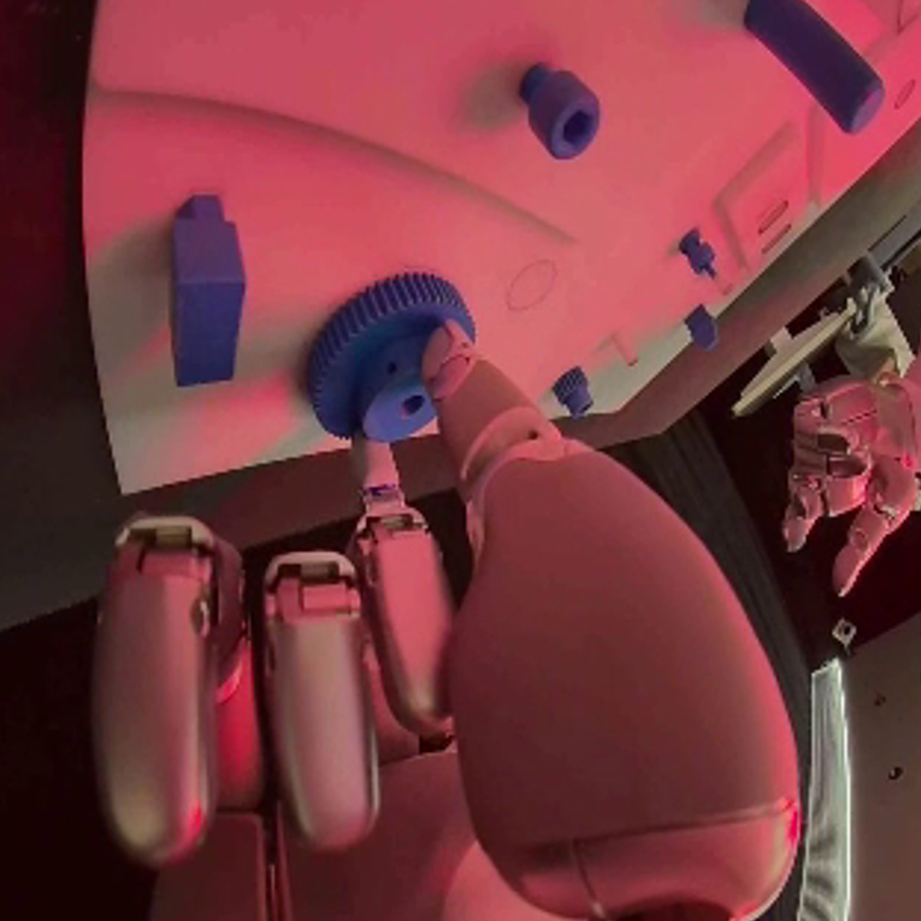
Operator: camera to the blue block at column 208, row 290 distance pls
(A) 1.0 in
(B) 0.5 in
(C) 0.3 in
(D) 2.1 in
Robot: (D)
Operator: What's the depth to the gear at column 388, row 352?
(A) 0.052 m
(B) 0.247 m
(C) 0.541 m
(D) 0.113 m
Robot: (D)
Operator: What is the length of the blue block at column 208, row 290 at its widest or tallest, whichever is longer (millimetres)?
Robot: 31 mm
